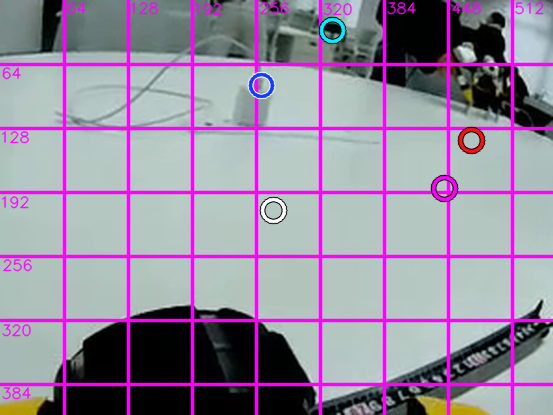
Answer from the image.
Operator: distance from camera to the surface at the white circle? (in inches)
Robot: 13.3in.
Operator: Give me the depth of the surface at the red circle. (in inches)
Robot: 32.6in.
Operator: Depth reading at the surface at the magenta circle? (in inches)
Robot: 19.3in.
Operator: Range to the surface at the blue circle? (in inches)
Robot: 19.3in.
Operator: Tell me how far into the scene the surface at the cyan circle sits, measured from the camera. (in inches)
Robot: 191.6in.
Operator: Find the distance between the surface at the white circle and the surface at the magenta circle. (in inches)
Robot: 11.0in.
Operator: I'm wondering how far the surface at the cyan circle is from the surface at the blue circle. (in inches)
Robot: 196.1in.
